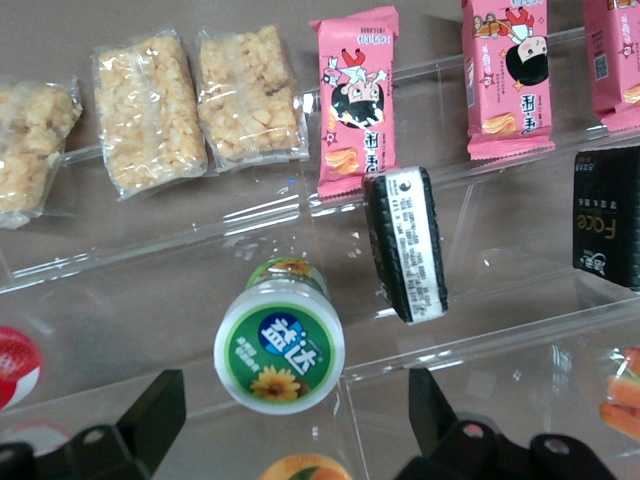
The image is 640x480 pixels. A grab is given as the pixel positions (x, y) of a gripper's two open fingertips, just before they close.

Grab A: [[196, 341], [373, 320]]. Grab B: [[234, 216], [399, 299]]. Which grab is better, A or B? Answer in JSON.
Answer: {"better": "A", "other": "slips"}

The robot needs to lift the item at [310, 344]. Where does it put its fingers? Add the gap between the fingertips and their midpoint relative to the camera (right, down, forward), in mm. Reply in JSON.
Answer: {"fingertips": [[205, 319], [361, 339]], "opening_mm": 77, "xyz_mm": [-20, 44, 189]}

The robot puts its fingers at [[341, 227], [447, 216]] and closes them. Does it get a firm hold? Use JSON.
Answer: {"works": true}

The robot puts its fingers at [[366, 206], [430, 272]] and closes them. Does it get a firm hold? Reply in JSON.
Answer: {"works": false, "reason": "too_narrow"}

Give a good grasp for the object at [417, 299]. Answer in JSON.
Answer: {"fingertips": [[352, 249], [444, 229]]}

